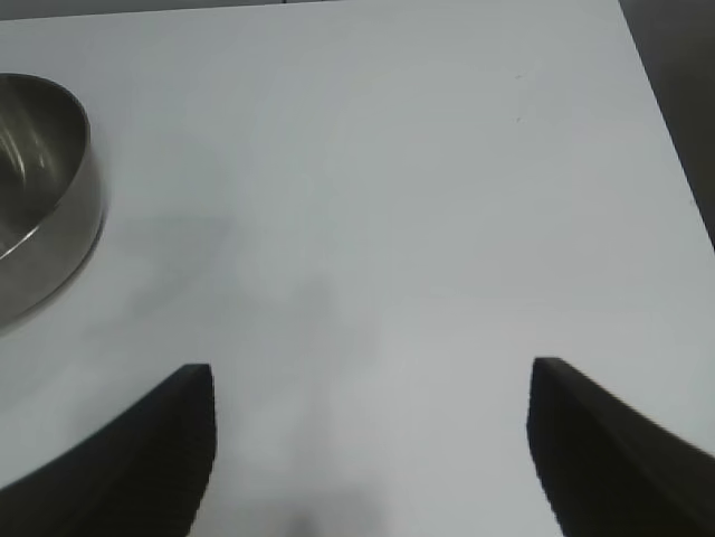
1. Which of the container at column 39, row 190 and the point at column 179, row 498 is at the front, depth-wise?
the point at column 179, row 498
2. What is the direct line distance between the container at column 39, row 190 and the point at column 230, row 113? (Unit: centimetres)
16.5 centimetres
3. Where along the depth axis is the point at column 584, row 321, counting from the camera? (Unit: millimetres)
376 millimetres
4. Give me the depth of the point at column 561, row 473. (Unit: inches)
4.2 inches
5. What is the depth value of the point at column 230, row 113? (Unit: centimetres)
50.9 centimetres
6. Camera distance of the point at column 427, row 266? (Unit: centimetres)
40.6 centimetres
